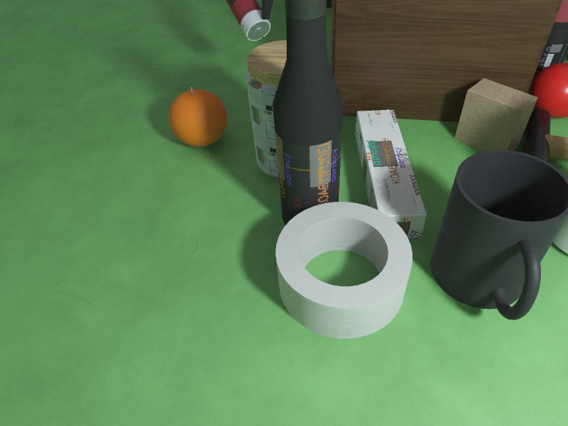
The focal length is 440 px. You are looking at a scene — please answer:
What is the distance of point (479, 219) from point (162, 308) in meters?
0.279

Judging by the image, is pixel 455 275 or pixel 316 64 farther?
pixel 455 275

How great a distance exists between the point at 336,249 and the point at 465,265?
0.124 m

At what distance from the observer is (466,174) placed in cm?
36.7

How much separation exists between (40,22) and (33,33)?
0.054 meters

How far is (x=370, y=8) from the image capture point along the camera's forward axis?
49.1 centimetres

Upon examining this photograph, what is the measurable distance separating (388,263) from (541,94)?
1.133ft

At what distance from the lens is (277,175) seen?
505 mm

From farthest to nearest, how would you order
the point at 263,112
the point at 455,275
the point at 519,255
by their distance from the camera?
the point at 263,112 > the point at 455,275 > the point at 519,255

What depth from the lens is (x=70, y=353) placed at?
1.233 ft

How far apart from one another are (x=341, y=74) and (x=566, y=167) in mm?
283

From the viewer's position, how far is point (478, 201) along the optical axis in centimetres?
40.1

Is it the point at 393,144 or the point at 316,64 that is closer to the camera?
the point at 316,64

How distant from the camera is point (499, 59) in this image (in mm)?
506

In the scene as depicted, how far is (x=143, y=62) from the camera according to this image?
2.422 ft

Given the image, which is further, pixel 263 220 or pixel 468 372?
pixel 263 220

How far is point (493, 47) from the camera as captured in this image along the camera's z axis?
19.57 inches

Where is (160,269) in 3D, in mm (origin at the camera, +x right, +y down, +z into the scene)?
(-122, 56, 433)

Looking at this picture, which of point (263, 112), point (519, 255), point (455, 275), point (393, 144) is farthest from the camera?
point (393, 144)

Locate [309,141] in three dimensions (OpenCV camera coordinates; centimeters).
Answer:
(2.2, -6.0, 36.6)

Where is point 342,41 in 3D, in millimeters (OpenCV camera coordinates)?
(70, -205, 524)

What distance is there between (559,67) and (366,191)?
0.954 ft

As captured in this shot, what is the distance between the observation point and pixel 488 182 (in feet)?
1.258
